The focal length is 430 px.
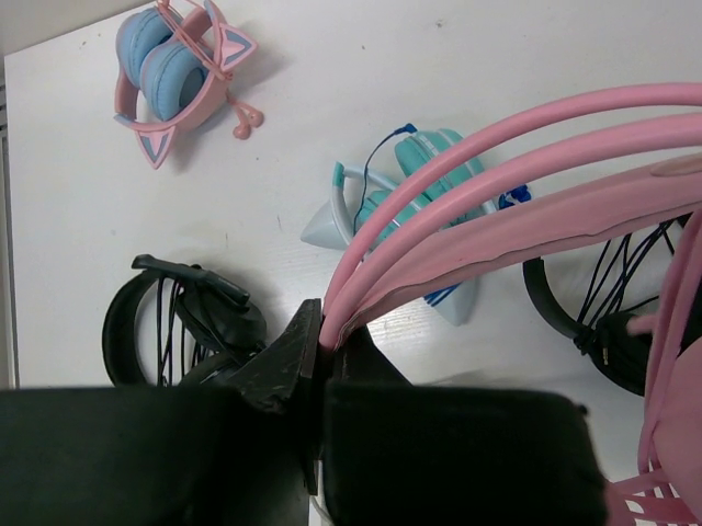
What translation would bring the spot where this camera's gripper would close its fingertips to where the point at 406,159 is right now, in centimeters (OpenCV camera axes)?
(5.3, -10.8, 21.8)

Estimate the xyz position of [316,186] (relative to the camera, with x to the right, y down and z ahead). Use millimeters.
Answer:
(-37, -85, 458)

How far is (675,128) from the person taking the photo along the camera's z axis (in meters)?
0.08

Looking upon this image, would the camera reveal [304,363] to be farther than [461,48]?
No

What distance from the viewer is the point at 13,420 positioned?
1.28 inches

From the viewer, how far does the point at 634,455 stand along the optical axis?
363mm

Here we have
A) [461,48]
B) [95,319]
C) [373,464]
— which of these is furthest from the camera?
[95,319]

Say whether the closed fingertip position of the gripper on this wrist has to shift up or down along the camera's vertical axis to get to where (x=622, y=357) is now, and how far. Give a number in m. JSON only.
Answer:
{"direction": "down", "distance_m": 0.052}

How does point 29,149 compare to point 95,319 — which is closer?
point 95,319

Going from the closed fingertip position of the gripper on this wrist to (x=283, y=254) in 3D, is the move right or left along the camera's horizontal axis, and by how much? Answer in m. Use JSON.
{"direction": "left", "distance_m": 0.066}

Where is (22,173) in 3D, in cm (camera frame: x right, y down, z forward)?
(-43.2, -12.3, 56.0)

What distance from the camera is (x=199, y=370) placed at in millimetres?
390

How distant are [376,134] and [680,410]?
1.177ft

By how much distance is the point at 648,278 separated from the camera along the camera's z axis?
373 millimetres

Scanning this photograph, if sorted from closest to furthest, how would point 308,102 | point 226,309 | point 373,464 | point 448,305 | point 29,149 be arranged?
point 373,464 < point 448,305 < point 226,309 < point 308,102 < point 29,149

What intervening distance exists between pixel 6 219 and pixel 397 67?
1.806 ft

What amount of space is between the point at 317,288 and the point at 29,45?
0.53m

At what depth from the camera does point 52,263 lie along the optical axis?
533 mm

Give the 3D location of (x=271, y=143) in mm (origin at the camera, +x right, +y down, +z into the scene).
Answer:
(-88, -137, 475)

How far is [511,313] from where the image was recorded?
398 mm

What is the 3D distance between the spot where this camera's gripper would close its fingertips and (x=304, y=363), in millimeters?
58

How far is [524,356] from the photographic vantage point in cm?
39.2

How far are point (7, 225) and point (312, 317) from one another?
63.8 centimetres

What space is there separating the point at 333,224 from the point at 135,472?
1.208 feet

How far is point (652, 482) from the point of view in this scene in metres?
0.17

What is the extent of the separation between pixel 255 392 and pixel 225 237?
0.42m

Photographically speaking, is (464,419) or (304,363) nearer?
(464,419)
